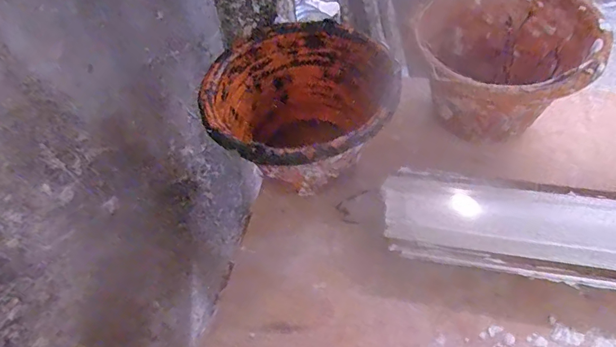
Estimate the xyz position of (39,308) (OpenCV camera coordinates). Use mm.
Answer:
(-321, 161, 505)

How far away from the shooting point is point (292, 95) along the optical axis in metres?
0.673

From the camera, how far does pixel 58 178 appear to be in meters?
0.526

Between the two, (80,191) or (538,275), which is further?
(80,191)

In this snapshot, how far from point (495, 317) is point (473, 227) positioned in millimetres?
108

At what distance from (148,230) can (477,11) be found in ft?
2.234

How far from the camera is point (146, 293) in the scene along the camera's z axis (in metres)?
0.766

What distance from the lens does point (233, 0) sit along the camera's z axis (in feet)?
2.124

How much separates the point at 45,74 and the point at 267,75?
291 millimetres

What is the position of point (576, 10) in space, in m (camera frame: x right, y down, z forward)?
(0.383, -0.231, 0.601)

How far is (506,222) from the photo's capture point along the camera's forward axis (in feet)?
1.695

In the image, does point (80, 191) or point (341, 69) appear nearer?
point (80, 191)

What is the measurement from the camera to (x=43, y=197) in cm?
50.1

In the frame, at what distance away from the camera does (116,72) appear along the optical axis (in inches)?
25.98

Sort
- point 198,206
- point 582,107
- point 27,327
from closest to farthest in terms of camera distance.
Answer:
point 27,327
point 582,107
point 198,206

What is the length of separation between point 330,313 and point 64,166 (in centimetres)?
38.4

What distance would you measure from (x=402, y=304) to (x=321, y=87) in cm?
35.0

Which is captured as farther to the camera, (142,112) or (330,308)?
(142,112)

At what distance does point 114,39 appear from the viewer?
2.144ft

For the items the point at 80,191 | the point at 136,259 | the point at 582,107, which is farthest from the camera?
the point at 136,259

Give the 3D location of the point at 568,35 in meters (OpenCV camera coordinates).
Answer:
(0.382, -0.202, 0.618)

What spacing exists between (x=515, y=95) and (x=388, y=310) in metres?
0.303

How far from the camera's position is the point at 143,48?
28.74 inches
